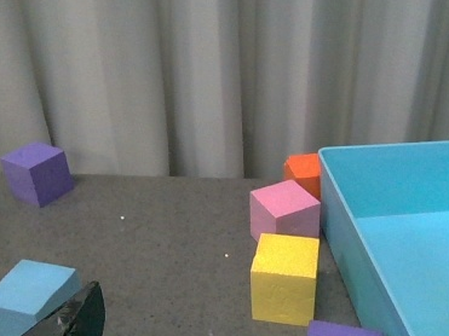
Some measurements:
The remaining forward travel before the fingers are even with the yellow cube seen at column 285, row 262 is 27 cm.
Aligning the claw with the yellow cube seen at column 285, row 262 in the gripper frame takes 2 cm right and 21 cm down.
